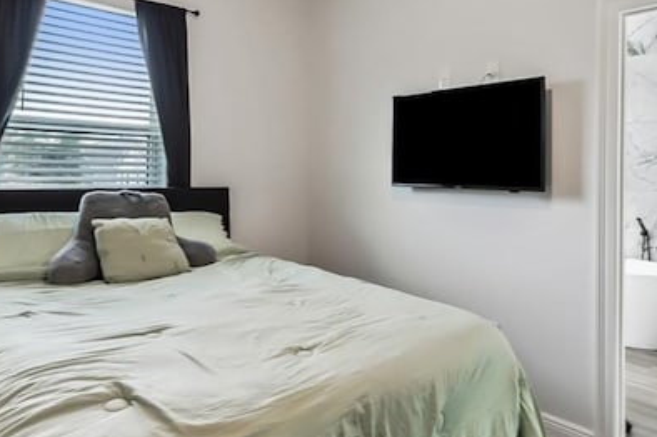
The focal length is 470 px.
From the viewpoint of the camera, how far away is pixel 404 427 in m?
1.23

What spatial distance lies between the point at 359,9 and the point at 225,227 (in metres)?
1.87

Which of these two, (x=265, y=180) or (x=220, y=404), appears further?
(x=265, y=180)

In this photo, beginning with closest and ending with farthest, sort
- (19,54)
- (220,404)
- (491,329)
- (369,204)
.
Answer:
(220,404)
(491,329)
(19,54)
(369,204)

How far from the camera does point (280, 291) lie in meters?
2.06

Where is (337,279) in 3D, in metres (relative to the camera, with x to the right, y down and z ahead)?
(0.05, 0.27, 2.20)

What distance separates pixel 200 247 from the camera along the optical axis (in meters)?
2.66

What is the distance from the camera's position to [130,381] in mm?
1175

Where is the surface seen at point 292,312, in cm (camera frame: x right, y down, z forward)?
(-13, 34, 175)

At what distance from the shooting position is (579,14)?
2.23 metres

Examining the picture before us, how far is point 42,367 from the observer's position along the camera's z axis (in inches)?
48.7

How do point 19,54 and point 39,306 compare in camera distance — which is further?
point 19,54

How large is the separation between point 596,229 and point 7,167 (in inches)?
121

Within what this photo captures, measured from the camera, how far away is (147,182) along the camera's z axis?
3.18 m

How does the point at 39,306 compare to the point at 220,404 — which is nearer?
the point at 220,404

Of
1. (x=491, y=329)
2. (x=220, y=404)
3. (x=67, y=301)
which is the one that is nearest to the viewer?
(x=220, y=404)

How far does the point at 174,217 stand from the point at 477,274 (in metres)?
1.84

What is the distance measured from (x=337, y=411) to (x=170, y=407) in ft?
1.20

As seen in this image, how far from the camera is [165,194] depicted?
10.1ft

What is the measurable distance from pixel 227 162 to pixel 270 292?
168 centimetres

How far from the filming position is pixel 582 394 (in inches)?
91.7

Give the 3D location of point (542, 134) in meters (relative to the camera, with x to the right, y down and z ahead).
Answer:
(1.09, -0.43, 2.32)

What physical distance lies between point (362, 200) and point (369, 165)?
0.87ft
